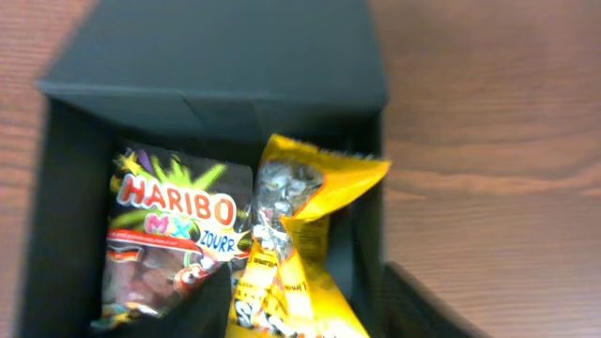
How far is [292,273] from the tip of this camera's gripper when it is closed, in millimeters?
91

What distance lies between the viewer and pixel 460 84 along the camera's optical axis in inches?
10.74

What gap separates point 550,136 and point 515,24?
0.110 meters

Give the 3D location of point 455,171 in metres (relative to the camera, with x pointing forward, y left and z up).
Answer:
(0.263, -0.132, -0.002)

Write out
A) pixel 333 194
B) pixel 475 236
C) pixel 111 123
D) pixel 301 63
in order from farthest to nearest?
pixel 475 236
pixel 111 123
pixel 301 63
pixel 333 194

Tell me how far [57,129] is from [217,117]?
91 mm

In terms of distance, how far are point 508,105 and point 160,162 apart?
299mm

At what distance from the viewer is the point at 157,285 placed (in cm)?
21.1

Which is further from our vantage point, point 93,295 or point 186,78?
point 93,295

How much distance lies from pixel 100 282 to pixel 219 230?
96 millimetres

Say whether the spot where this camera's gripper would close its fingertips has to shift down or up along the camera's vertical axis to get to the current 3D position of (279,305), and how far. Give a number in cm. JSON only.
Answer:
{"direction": "down", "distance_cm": 5.3}

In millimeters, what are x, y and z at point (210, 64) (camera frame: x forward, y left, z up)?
(188, 57, 65)

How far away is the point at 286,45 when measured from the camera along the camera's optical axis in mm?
204

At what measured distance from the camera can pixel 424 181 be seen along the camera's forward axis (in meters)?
0.260

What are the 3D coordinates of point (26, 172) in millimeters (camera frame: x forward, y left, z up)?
(241, 220, -2)

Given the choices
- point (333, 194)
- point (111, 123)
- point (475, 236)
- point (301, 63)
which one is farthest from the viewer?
point (475, 236)

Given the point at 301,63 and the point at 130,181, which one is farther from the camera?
the point at 130,181

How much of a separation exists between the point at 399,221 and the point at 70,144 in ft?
0.794

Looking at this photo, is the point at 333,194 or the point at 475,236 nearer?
the point at 333,194

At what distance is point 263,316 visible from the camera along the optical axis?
0.649ft

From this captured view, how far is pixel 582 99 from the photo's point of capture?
0.912 feet

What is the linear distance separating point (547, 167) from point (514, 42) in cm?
11.9

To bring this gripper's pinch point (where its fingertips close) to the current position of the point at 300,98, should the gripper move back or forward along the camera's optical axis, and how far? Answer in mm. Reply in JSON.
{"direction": "forward", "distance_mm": 82}

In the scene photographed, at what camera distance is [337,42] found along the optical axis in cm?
20.8

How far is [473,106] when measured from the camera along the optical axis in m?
0.271

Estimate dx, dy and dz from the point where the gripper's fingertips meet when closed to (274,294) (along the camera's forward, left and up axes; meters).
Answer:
(0.100, 0.017, -0.047)

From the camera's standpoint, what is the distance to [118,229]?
0.216m
